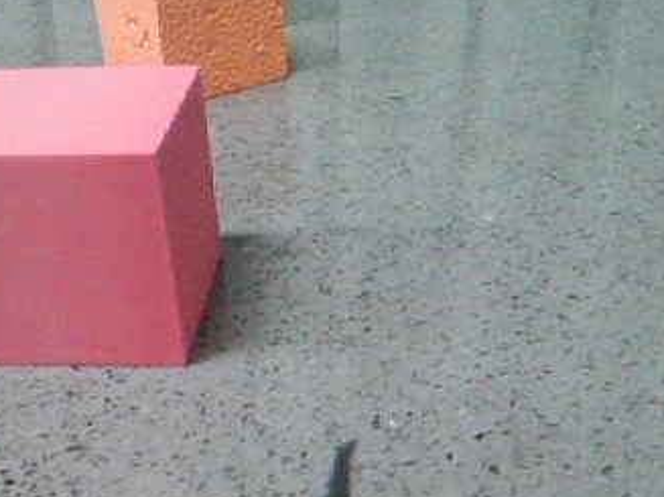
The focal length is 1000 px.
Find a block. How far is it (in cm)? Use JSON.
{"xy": [59, 181], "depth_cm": 23.3}
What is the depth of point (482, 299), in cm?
27.8
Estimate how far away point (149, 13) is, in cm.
40.5
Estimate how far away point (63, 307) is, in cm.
25.2
